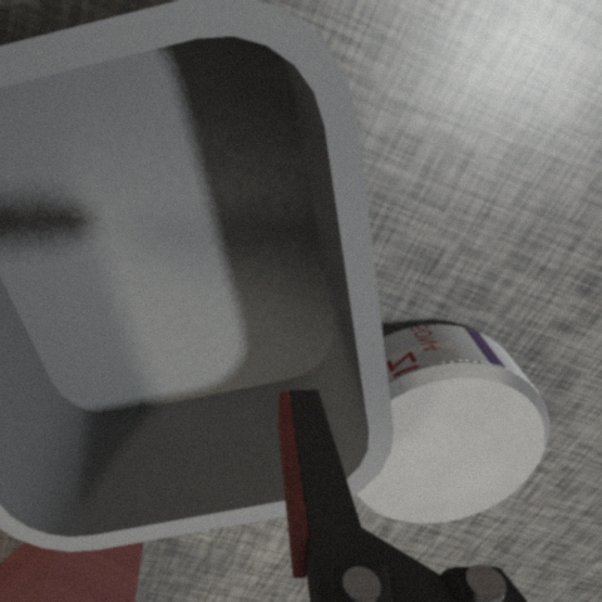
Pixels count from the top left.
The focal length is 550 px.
Determine the axial distance between the fingertips and the bin near <121, 267>. Answer: approximately 10.5 centimetres
What's the range from the camera to the point at <554, 459>? Answer: approximately 26.7 centimetres
I need the distance between the fingertips and the can near <454, 425>. Answer: approximately 16.4 centimetres
Give me the side offset to the point at <554, 459>, measured from the fingertips. Answer: 19.9 centimetres to the right
